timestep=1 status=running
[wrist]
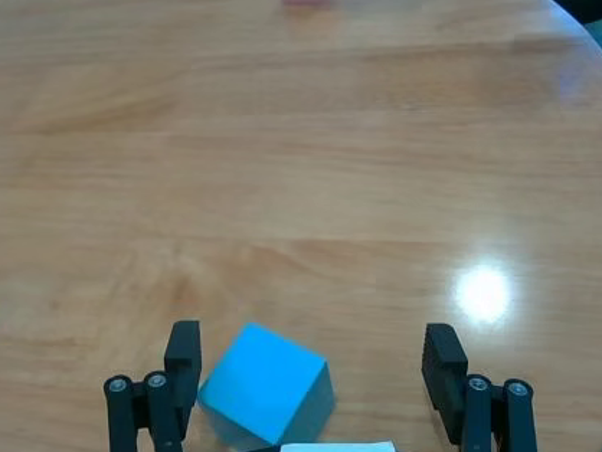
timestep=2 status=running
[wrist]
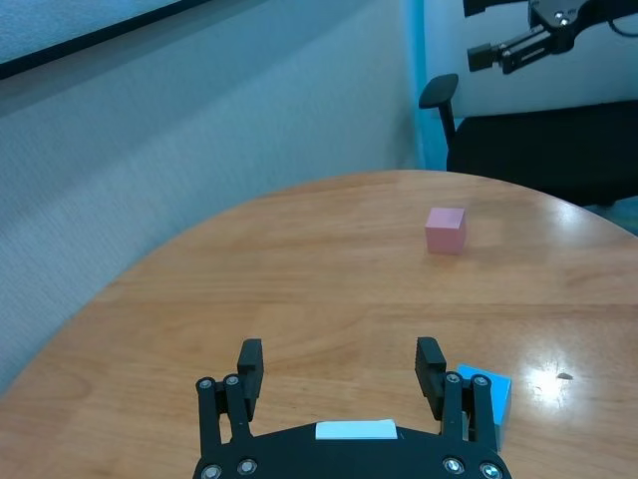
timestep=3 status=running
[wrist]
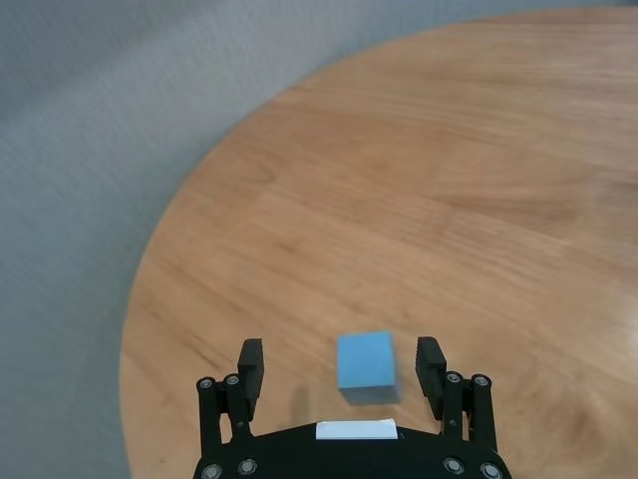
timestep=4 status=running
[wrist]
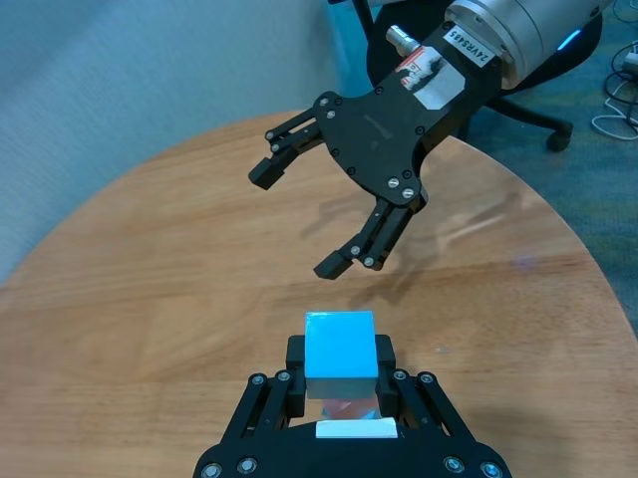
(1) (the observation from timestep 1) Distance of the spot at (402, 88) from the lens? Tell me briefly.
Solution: The depth of the spot at (402, 88) is 310 mm.
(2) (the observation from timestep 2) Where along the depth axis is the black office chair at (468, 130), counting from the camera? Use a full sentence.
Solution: From the lens, the black office chair at (468, 130) is about 1226 mm away.
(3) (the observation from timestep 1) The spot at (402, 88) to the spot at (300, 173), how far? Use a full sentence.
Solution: The vector from the spot at (402, 88) to the spot at (300, 173) has a length of 83 mm.
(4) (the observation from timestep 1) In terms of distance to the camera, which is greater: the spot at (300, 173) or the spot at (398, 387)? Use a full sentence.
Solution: Out of the spot at (300, 173) and the spot at (398, 387), the one further from the camera is the spot at (300, 173).
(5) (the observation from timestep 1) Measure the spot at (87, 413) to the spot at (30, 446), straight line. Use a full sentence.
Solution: The direct distance between the spot at (87, 413) and the spot at (30, 446) works out to 21 mm.
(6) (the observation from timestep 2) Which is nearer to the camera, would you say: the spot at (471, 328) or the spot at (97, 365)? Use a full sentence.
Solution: Looking at the spot at (471, 328) and the spot at (97, 365), what sits nearer the lens is the spot at (471, 328).
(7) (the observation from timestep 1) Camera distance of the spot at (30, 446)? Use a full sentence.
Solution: Looking through the camera, the spot at (30, 446) is about 200 mm away.
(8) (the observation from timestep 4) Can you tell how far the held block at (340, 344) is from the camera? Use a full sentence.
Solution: In camera coordinates, the held block at (340, 344) has a depth of 156 mm.
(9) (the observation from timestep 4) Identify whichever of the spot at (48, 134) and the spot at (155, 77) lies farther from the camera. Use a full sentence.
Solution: Ranking the spot at (48, 134) and the spot at (155, 77) by depth, the farther comes out as the spot at (155, 77).
